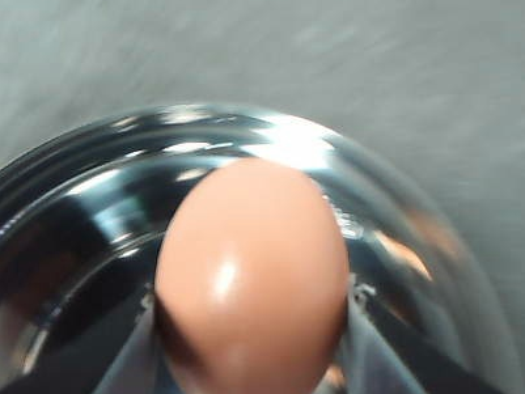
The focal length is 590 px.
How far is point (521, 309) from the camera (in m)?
0.35
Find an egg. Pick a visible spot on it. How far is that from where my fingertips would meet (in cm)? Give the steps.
Where the fingertips would meet: at (258, 300), depth ~ 13.4 cm
Egg: at (253, 257), depth ~ 11.1 cm
Forward = object depth - fingertip depth = 11.1 - 13.4 = -2.3 cm
Right of the fingertips ~ -0.1 cm
Down from the fingertips ~ -1.3 cm
Distance = sqrt(forward**2 + right**2 + down**2) = sqrt((-2.3)**2 + (-0.1)**2 + (-1.3)**2) = 2.6 cm
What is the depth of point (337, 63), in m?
0.45
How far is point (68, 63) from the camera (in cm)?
47.0
